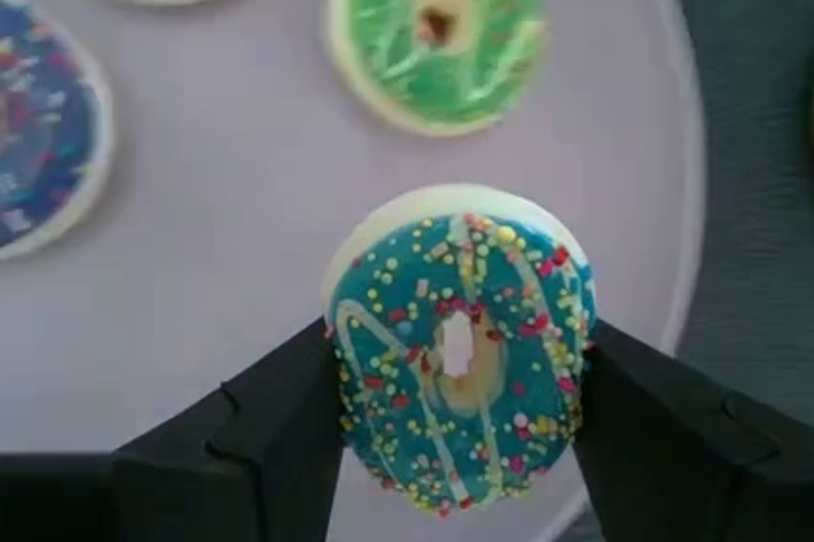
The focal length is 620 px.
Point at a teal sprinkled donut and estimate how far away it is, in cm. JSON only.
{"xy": [460, 284], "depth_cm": 8.8}
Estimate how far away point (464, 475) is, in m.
0.094
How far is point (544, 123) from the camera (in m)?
0.154
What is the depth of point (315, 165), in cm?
14.1
